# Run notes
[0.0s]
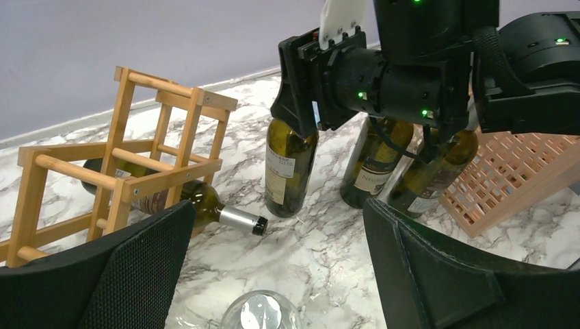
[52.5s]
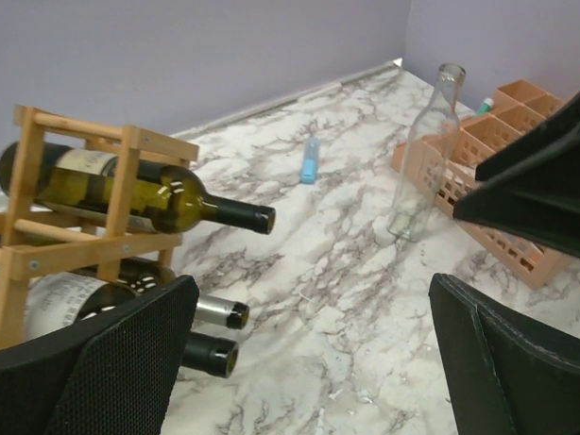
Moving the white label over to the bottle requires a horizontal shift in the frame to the right.
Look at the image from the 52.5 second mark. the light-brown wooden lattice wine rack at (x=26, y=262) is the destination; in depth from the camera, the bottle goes closer
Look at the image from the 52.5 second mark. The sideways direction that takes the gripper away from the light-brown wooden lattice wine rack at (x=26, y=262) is right.
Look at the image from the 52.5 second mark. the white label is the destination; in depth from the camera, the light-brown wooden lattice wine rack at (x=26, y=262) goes farther
